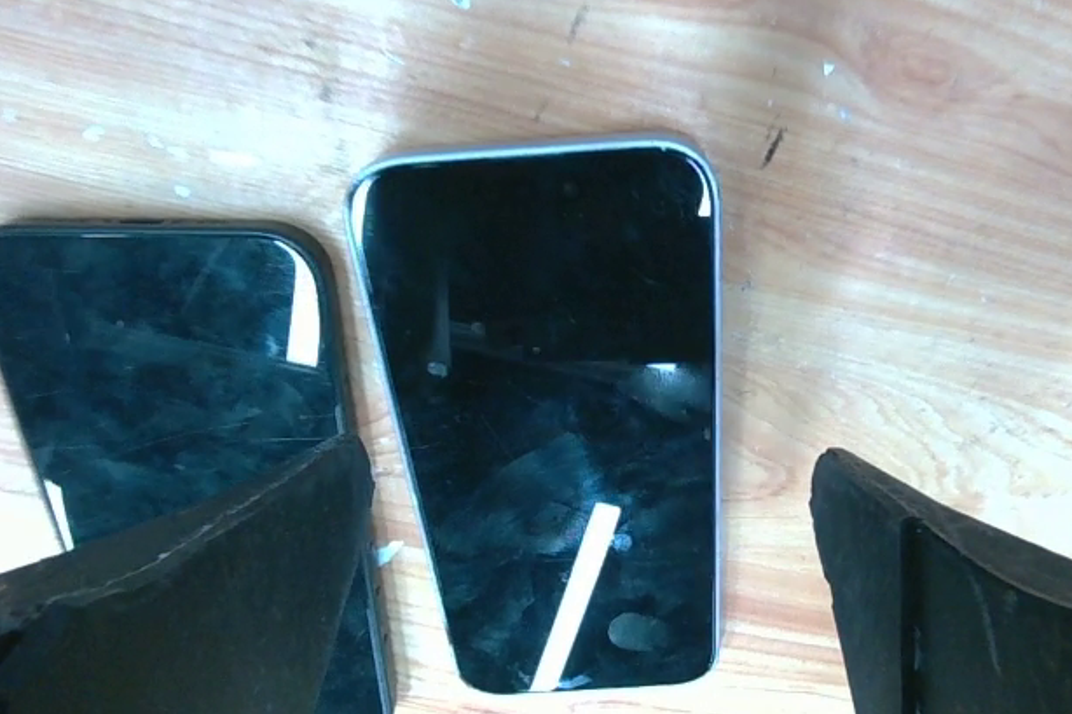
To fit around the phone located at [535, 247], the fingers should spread 70 mm.
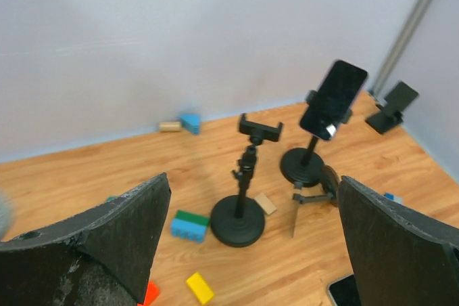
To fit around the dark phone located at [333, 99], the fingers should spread 63 mm.
